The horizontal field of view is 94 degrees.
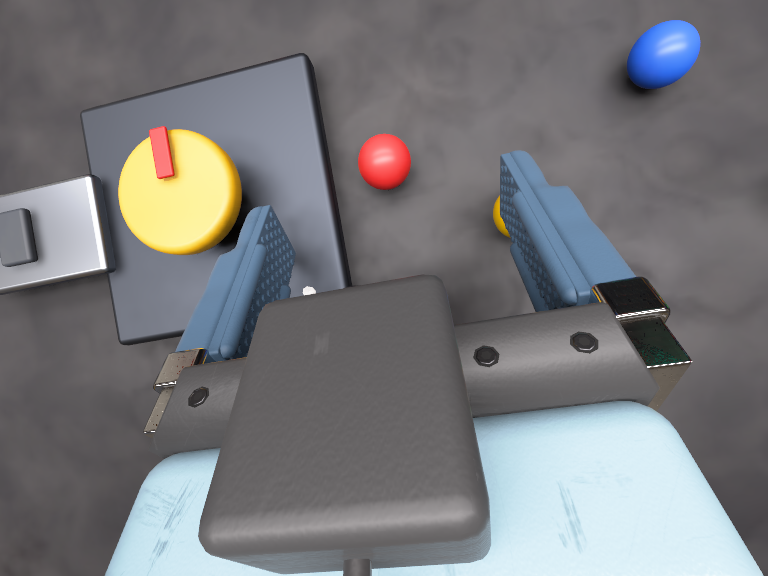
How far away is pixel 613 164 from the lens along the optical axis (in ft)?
0.570

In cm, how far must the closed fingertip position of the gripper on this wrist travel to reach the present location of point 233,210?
6.8

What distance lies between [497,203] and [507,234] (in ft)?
0.049

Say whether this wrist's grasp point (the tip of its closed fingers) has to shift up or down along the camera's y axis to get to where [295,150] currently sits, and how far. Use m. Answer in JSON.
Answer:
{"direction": "up", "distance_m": 0.034}

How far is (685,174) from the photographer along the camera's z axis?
0.559 ft

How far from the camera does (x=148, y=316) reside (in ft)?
0.616

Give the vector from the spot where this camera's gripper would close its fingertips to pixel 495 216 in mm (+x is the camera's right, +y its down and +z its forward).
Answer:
(50, 1, 12)

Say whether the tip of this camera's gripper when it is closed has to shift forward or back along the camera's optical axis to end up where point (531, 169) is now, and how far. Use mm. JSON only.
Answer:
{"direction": "back", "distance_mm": 29}

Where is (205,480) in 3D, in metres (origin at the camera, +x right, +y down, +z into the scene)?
(-0.031, 0.034, 0.063)

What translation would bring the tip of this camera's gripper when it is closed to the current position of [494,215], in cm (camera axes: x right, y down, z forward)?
(5.0, 0.0, 1.3)

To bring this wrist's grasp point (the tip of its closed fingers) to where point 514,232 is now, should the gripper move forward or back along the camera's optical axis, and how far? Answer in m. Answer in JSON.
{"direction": "back", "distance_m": 0.020}

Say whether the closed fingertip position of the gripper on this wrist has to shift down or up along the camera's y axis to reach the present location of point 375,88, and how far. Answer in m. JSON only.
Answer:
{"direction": "up", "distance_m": 0.070}

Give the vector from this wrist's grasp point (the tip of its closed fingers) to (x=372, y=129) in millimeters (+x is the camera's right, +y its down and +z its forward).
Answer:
(-7, -49, 33)

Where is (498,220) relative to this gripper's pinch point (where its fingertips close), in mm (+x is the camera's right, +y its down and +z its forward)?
(51, 3, 10)

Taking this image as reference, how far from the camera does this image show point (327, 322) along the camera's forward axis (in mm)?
54

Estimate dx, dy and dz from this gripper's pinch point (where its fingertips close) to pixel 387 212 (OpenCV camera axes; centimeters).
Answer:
(0.0, -0.5, 3.2)

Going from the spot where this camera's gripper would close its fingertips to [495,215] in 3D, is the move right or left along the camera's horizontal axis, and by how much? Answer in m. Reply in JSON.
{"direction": "right", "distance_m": 0.050}

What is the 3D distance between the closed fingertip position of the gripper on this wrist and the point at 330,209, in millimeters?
36
